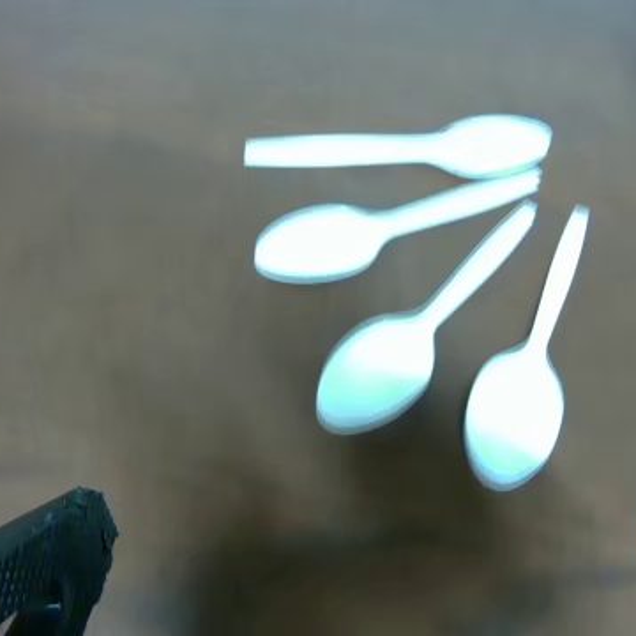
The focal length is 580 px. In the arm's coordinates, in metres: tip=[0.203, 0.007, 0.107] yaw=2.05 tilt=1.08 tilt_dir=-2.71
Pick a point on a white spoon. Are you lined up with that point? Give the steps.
White spoon: pixel (493, 143)
Where the gripper would land, going straight down: (337, 625)
Offset right in the picture ≈ 0.080 m
Offset up in the picture ≈ 0.251 m
Picture right, in the arm's axes = (cos(yaw), sin(yaw)) = (cos(2.05), sin(2.05)) = (-0.461, 0.887)
Picture up, in the arm's axes = (-sin(yaw), cos(yaw)) = (-0.887, -0.461)
Move = offset right × picture right + offset up × picture up = 0.080 × (-0.461, 0.887) + 0.251 × (-0.887, -0.461) = (-0.260, -0.045) m
Target = tip + move = (0.203, 0.007) + (-0.260, -0.045) = (-0.057, -0.038) m
Length of the move = √((-0.260)² + (-0.045)²) = 0.264 m
Lined up (within 0.02 m)? 0.264 ≥ 0.02, so no
